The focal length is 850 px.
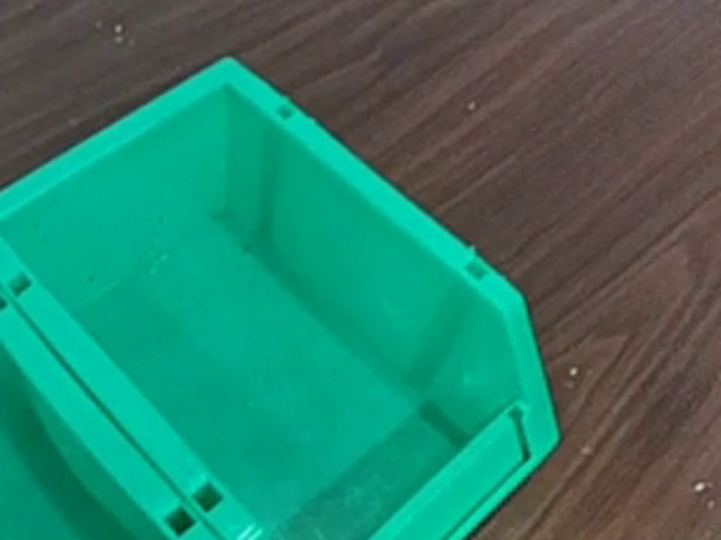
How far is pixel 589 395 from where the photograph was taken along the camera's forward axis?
34.0cm

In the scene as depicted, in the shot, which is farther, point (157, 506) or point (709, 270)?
point (709, 270)

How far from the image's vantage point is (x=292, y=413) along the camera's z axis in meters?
0.317

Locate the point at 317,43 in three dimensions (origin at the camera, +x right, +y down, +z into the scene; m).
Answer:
(-0.021, -0.118, 0.432)

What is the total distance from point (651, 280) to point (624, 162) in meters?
0.071

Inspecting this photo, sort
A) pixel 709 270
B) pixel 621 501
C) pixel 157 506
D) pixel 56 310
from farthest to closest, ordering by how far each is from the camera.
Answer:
pixel 709 270 > pixel 621 501 > pixel 56 310 > pixel 157 506

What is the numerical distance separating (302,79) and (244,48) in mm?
36

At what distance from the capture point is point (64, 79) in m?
0.398

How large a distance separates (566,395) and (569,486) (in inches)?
1.54

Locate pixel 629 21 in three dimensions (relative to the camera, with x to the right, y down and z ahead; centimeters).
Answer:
(16.5, -15.0, 48.4)

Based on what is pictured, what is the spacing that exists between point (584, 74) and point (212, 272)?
239 mm

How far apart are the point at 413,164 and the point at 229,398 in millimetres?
146

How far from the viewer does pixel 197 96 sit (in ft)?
0.970

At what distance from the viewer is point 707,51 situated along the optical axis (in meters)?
0.480

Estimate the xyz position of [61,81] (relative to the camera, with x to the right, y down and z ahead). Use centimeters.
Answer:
(-14.7, -9.5, 39.7)

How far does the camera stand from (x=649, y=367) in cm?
35.2

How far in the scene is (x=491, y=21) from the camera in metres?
0.462

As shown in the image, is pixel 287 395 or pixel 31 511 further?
pixel 287 395

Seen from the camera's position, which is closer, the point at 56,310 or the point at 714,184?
the point at 56,310

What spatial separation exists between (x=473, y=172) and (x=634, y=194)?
0.273ft

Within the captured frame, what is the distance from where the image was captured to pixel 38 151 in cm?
37.1

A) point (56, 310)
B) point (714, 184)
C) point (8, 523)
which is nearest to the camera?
point (56, 310)

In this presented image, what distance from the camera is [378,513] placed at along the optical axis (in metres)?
0.300
